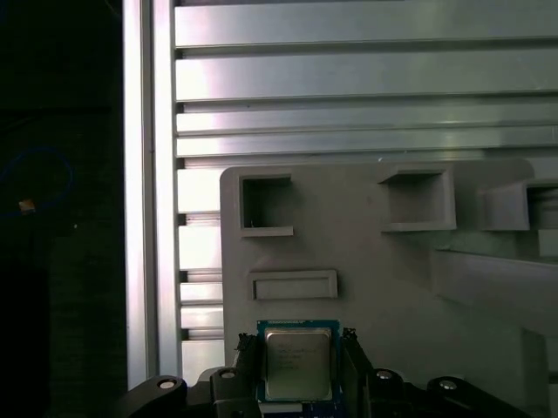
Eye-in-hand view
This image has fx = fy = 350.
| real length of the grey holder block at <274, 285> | 0.056 m |
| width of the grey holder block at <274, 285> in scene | 0.017 m |
